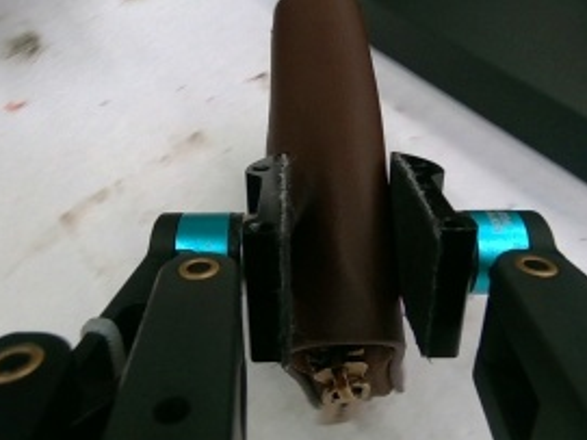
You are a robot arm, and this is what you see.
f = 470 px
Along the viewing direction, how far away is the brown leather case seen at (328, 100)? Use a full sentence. The picture puts the brown leather case seen at (328, 100) at a depth of 4.6 inches.
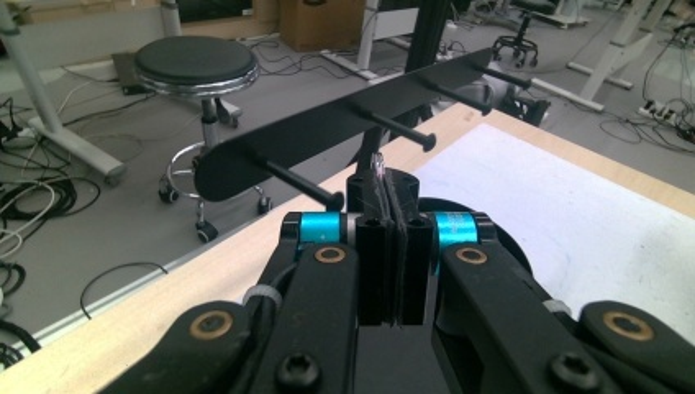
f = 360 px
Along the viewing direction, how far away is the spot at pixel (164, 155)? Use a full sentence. The picture puts the spot at pixel (164, 155) at a depth of 56.0 inches.
